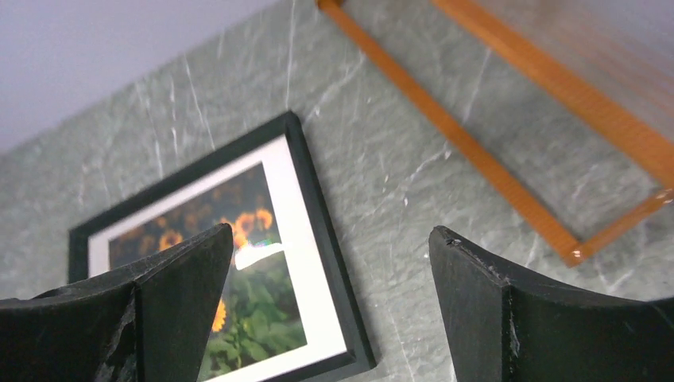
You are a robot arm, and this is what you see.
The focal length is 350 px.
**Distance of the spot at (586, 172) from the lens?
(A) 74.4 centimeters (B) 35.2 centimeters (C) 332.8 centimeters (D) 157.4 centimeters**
B

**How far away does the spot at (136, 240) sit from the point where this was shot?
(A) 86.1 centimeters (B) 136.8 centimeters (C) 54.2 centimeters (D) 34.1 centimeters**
C

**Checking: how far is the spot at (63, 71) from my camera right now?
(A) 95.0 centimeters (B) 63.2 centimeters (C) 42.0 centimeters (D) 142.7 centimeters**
B

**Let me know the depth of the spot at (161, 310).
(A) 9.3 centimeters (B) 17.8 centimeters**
A

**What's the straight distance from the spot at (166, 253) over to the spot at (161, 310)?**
2.1 centimeters

